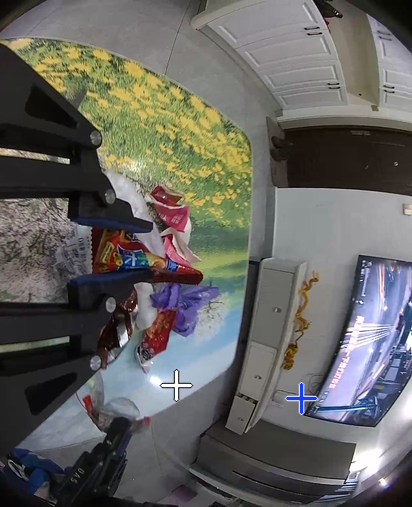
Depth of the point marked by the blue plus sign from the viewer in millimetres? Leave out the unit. 1257
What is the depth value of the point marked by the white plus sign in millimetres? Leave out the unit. 301
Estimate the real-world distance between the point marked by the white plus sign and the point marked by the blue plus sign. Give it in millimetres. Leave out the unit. 1811
